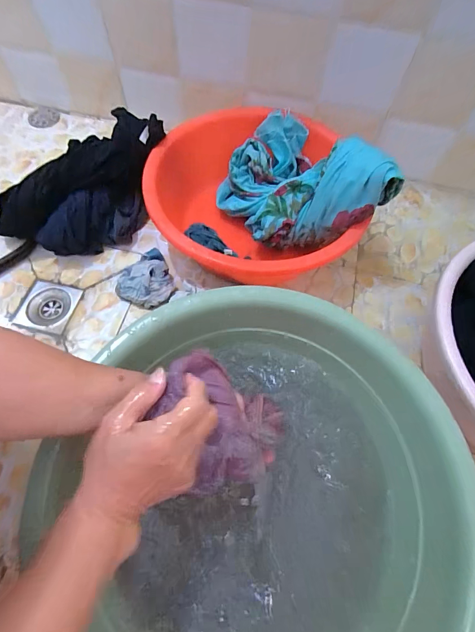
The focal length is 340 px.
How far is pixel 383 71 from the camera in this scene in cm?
61.0

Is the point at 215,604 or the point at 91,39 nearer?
the point at 215,604

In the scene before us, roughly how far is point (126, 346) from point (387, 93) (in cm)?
67.9

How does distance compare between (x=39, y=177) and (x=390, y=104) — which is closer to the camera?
(x=39, y=177)

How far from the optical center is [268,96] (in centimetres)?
69.7

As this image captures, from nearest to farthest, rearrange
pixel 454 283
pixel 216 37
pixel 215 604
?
pixel 215 604 → pixel 454 283 → pixel 216 37

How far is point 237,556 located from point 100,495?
0.715 feet

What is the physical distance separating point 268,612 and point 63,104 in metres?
1.00

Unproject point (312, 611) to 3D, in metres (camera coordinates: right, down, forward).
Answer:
(0.080, 0.316, 0.375)

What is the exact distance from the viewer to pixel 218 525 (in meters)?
0.41

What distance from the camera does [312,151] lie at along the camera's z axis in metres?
0.68

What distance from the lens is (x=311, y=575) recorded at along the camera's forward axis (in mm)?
394

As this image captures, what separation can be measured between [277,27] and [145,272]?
1.789ft

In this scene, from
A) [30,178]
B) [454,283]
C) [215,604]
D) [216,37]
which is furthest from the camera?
[216,37]

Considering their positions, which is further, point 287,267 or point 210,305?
point 287,267

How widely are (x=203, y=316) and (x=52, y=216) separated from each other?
1.178ft

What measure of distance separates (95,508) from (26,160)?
2.487 feet

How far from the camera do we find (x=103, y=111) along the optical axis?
76.6cm

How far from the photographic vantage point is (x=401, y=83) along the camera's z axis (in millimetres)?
621

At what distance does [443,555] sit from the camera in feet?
1.17

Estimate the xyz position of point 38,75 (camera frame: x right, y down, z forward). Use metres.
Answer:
(-0.431, -0.521, 0.697)

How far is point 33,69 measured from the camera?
685 mm

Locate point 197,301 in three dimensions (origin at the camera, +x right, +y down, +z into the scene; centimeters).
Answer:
(-5.4, -2.0, 44.0)
